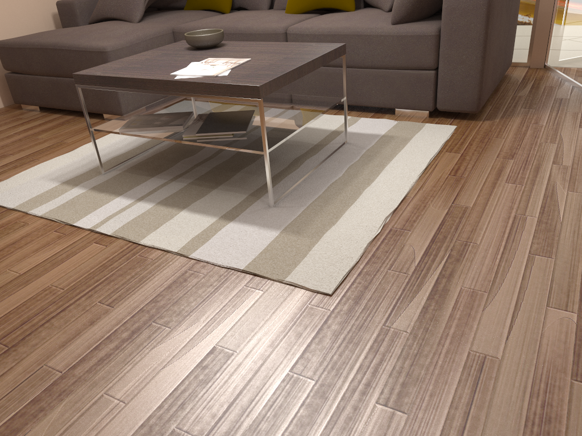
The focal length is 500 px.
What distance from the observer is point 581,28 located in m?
3.42

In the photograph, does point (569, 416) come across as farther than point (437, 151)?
No

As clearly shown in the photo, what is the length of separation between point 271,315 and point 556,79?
3.21m

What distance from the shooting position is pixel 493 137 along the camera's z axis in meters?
2.83

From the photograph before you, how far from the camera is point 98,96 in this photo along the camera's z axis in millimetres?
3616

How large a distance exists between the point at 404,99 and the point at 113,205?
188cm

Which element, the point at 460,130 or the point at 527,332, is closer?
the point at 527,332

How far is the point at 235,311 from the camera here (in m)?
1.66

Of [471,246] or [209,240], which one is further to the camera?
[209,240]

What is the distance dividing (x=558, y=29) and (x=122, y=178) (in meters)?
3.31

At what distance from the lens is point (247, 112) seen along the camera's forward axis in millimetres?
2620

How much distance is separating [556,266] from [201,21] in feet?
10.3

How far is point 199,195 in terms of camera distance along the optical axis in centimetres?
245

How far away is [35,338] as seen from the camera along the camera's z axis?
1.63m

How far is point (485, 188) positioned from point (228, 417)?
158 centimetres

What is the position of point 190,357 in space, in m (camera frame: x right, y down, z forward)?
(-0.30, 0.41, 1.50)

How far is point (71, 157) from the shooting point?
3064 millimetres

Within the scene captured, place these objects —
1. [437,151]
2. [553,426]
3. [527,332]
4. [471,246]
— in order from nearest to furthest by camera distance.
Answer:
[553,426] → [527,332] → [471,246] → [437,151]

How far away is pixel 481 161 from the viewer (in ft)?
8.38

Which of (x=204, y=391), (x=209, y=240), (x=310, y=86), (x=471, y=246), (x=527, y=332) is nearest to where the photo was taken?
(x=204, y=391)

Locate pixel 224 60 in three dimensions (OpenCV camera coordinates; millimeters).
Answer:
(-326, -771, 2464)

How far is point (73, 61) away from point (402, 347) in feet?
10.4

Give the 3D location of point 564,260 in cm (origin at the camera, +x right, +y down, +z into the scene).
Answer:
(96, 15, 177)
